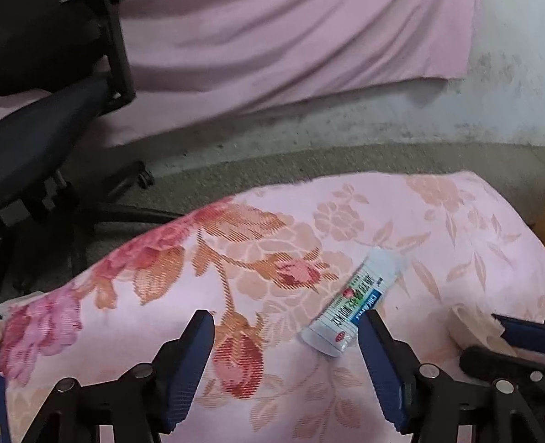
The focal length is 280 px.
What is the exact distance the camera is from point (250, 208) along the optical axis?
18.3 centimetres

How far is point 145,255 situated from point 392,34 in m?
0.987

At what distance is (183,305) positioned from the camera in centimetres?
13.4

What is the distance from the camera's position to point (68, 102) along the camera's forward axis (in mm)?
351

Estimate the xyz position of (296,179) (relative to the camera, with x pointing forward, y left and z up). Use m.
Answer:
(0.989, -0.085, 0.149)

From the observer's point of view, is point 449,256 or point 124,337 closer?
point 124,337

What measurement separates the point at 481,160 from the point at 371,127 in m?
0.688

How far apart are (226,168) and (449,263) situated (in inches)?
37.19

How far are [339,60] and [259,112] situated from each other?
0.329 metres

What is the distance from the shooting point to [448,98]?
1033 mm

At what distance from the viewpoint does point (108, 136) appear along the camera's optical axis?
743 millimetres

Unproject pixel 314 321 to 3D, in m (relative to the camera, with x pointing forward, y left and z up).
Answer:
(0.129, -0.020, -0.048)

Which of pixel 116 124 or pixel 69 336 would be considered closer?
pixel 69 336

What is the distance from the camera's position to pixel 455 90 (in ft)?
3.280

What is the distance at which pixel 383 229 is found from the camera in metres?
0.174

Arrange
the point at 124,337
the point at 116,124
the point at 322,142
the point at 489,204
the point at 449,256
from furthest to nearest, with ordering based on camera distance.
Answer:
the point at 322,142 → the point at 116,124 → the point at 489,204 → the point at 449,256 → the point at 124,337

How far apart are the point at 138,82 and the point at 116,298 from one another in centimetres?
75.6

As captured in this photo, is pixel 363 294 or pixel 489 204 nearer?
pixel 363 294

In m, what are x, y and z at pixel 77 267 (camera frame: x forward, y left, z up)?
(0.581, 0.497, -0.106)

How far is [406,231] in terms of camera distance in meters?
0.174

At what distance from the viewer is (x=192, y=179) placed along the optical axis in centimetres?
98.8

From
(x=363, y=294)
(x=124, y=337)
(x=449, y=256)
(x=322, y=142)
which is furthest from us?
(x=322, y=142)

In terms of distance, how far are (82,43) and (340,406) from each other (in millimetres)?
775
